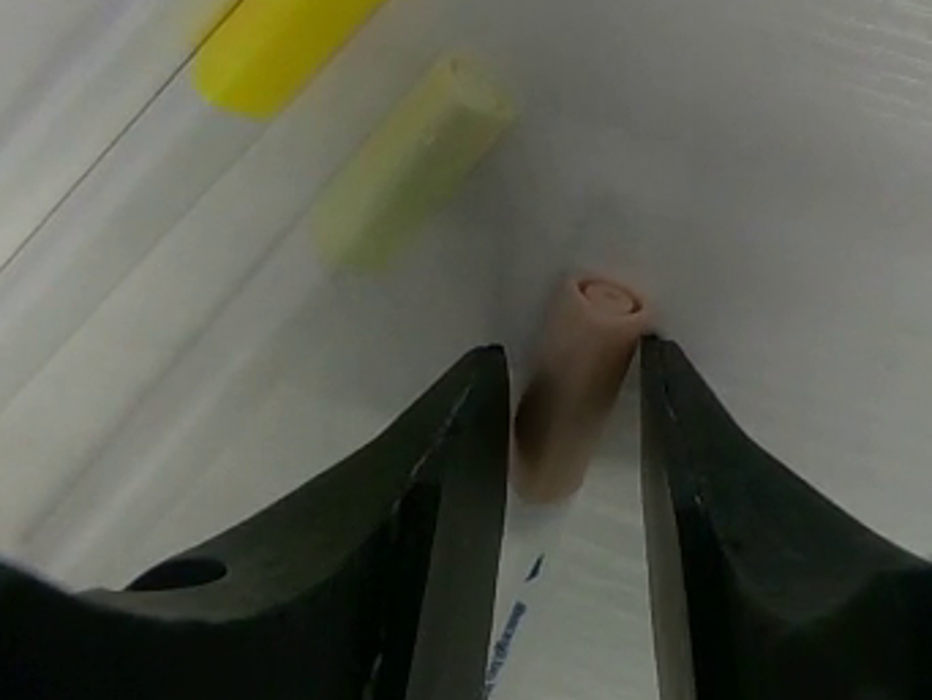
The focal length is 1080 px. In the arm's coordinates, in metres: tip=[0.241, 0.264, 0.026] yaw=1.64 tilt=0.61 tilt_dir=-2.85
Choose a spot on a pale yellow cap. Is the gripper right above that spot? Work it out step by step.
Pale yellow cap: pixel (421, 153)
Going straight down, the gripper lands at: (572, 368)
Error right in the image ~ -0.019 m
Error up in the image ~ 0.030 m
Image right, in the arm's axes = (cos(yaw), sin(yaw)) = (cos(1.64), sin(1.64)) = (-0.069, 0.998)
Image up, in the arm's axes = (-sin(yaw), cos(yaw)) = (-0.998, -0.069)
Move = error right * image right + error up * image up = -0.019 * (-0.069, 0.998) + 0.030 * (-0.998, -0.069) = (-0.029, -0.021) m
Target = tip + move = (0.241, 0.264) + (-0.029, -0.021) = (0.212, 0.243) m
Length of the move = sqrt((-0.029)**2 + (-0.021)**2) = 0.036 m
Lined up (within 0.02 m)? 0.036 >= 0.02, so no
